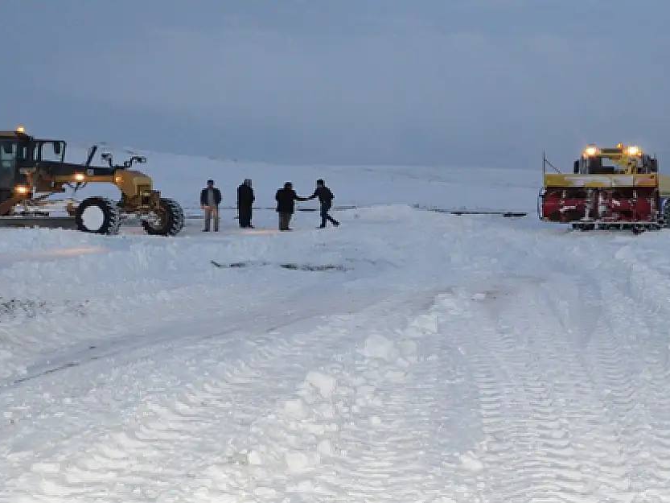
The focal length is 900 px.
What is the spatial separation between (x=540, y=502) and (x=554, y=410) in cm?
148

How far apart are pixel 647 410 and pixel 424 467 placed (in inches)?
66.0

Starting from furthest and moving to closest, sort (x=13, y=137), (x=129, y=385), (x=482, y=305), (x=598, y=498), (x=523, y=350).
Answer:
(x=13, y=137), (x=482, y=305), (x=523, y=350), (x=129, y=385), (x=598, y=498)

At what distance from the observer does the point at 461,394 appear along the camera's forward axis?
5.64m

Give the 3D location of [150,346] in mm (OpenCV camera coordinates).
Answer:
(-1527, 783, 7450)

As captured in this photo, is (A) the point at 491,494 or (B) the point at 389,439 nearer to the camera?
(A) the point at 491,494

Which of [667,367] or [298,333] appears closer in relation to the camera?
[667,367]

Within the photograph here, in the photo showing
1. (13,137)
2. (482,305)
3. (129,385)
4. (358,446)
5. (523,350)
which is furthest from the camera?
(13,137)

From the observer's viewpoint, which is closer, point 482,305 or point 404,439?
point 404,439

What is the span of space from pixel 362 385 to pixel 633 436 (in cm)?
180

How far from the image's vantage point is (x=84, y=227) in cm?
2005

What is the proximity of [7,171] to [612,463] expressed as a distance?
771 inches

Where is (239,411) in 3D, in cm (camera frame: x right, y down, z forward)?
(-55, 92, 517)

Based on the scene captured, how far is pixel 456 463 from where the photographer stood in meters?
4.30

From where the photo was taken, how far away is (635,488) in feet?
12.9

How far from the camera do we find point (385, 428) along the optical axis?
490cm

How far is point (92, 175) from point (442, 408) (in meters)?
17.2

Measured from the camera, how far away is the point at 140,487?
3934 millimetres

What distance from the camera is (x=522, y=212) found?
4357 centimetres

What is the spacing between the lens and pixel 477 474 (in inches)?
163

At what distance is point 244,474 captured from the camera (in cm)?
410

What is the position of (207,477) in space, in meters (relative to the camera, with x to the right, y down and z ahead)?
(-0.57, 1.01, 4.03)

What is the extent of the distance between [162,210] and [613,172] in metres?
12.6
